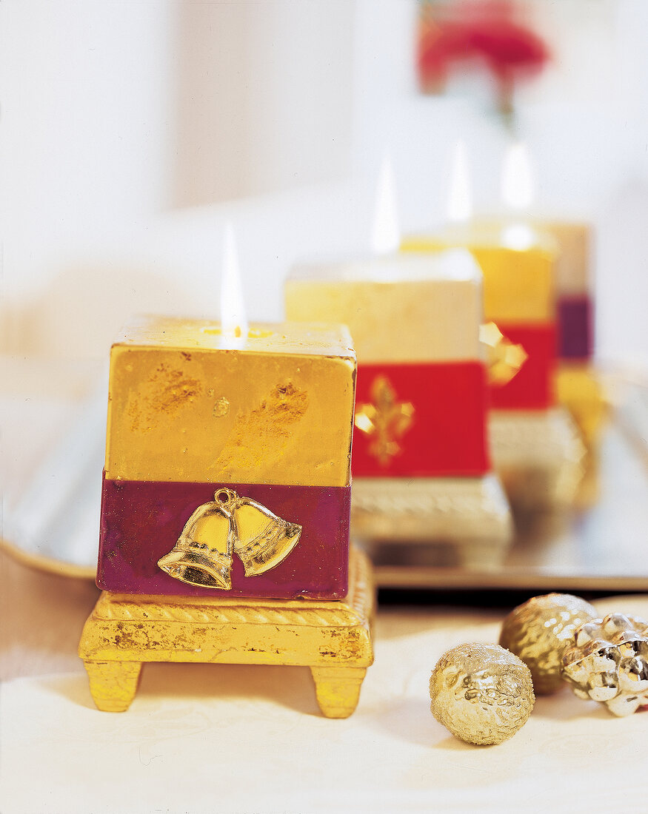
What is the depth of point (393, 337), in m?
0.775
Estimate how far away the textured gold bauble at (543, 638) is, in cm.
65.6
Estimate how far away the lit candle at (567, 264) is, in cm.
93.6
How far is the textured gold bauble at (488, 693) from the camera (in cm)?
62.8
